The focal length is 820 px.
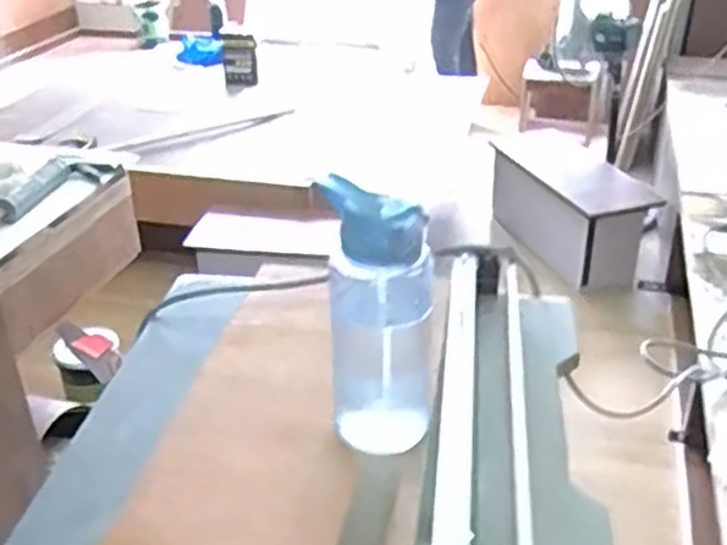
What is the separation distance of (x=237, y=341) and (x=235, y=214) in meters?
1.450

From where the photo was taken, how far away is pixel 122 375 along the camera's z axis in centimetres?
105.5

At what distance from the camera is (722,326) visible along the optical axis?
183.2 cm

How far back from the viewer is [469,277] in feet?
3.652

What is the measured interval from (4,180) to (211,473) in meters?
1.050

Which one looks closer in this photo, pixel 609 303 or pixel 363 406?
pixel 363 406

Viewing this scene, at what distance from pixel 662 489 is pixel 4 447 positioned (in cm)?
145.7

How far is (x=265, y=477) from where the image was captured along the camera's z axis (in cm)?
87.4

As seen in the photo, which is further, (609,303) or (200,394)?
(609,303)

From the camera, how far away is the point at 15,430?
1503mm

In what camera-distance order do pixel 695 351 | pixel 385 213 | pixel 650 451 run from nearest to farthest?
pixel 385 213, pixel 695 351, pixel 650 451

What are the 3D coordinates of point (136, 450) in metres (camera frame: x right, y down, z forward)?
(-0.267, 0.209, 0.957)

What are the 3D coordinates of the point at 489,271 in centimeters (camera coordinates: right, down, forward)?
(17.7, -0.1, 115.4)

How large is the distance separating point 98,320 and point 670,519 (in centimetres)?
165.8

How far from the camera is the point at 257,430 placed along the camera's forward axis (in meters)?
0.900

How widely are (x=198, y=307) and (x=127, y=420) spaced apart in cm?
20.7

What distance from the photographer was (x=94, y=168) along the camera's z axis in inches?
68.33

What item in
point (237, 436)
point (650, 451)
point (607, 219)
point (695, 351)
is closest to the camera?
point (237, 436)

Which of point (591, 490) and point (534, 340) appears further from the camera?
point (591, 490)

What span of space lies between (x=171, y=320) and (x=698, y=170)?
1.892 metres

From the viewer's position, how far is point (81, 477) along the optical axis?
0.888m

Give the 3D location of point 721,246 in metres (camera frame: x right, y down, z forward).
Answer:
(0.907, -0.067, 2.078)

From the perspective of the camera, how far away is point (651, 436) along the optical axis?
6.604ft
